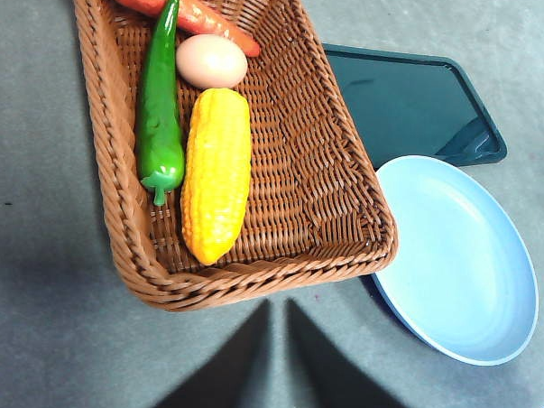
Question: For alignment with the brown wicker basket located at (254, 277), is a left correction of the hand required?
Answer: Yes

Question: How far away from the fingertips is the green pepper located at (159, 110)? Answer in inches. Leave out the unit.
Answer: 8.6

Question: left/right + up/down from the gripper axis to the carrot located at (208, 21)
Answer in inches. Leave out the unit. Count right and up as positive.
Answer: (-2.4, 3.9)

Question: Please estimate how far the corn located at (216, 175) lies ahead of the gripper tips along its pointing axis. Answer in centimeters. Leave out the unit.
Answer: 16.3

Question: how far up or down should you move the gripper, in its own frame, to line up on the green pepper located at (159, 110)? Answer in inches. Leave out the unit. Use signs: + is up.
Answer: 1.4

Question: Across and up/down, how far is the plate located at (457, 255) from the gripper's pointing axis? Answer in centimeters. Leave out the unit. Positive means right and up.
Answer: (17.9, -11.6)

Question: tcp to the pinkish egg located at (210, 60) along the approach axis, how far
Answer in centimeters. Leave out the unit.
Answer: 24.7

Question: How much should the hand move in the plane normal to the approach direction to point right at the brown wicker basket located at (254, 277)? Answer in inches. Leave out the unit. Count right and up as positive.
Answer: (-0.6, -2.0)

